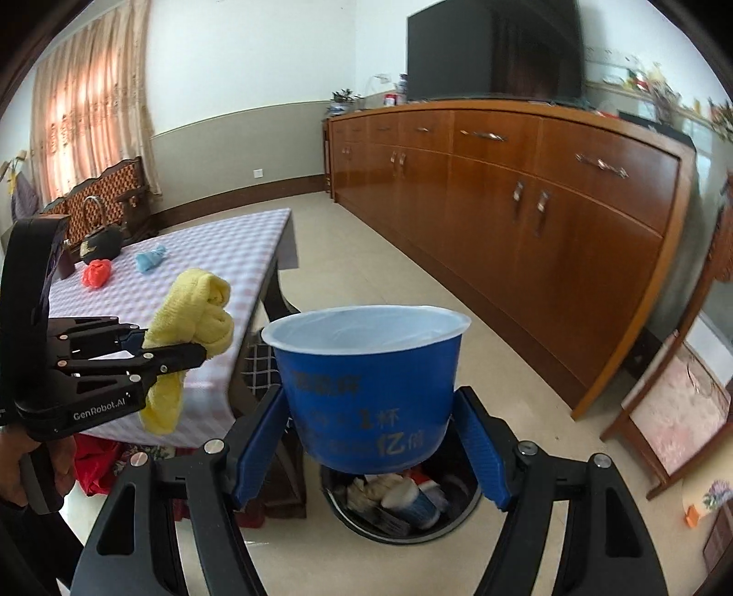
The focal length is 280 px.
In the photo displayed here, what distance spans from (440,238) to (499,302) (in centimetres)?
38.0

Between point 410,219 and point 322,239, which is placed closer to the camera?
point 410,219

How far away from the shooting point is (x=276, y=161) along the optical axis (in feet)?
7.682

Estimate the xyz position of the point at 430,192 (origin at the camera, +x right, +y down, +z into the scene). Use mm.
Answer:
(251, -504, 1056)

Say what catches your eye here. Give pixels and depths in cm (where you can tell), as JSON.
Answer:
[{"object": "blue wad", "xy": [150, 259], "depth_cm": 40.0}, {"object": "black trash bin", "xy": [403, 527], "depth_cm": 40.6}, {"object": "black teapot", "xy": [99, 244]}, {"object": "red wad", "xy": [97, 273]}, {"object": "blue paper cup", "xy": [366, 380], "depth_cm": 8.0}, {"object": "long wooden sideboard", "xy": [527, 201], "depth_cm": 64.6}]

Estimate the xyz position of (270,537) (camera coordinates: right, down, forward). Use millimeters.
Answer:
(-208, 463, 429)

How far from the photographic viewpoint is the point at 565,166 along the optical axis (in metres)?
0.490

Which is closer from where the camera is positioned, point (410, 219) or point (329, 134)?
point (410, 219)

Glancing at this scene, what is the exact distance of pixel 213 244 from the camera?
469 mm

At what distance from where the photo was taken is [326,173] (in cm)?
249.8

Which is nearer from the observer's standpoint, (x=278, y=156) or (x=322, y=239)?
(x=322, y=239)

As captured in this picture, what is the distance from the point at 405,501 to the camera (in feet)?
1.271

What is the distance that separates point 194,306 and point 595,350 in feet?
2.619

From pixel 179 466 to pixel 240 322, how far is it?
22.8 cm

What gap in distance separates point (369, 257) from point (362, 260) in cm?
5.2

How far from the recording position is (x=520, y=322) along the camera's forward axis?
80.5cm

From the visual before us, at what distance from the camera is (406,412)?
87 mm

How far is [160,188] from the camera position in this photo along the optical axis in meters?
1.988
